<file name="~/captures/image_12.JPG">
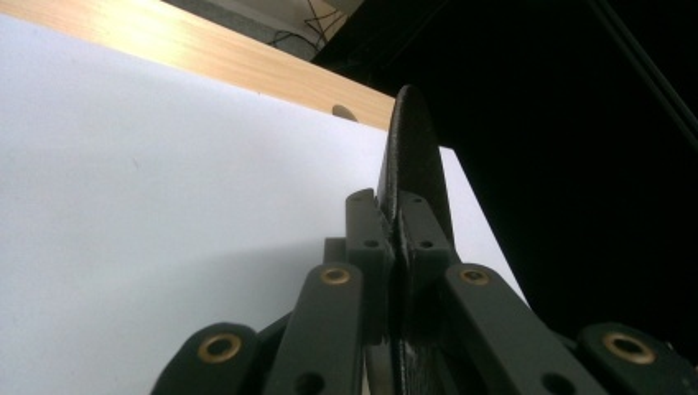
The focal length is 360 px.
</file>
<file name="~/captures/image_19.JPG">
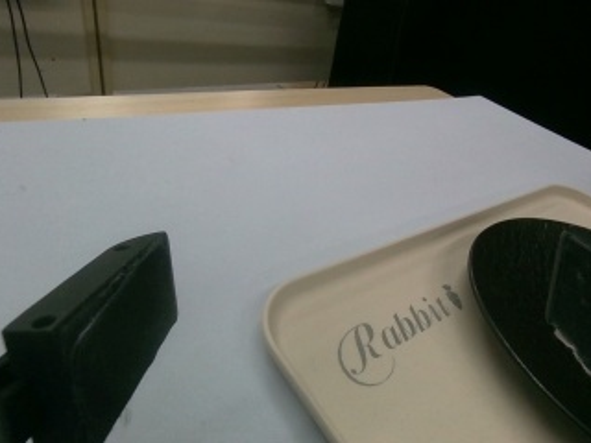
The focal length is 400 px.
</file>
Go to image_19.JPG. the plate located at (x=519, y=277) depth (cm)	25
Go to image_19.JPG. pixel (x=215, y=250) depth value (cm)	24
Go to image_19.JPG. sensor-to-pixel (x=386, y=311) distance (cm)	22
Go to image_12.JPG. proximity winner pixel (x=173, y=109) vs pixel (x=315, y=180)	pixel (x=173, y=109)
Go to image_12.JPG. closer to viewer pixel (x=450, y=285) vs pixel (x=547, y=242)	pixel (x=450, y=285)
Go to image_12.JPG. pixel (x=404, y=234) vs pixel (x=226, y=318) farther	pixel (x=226, y=318)
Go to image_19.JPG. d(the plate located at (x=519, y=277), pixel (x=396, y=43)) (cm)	149
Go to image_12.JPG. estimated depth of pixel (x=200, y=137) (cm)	26
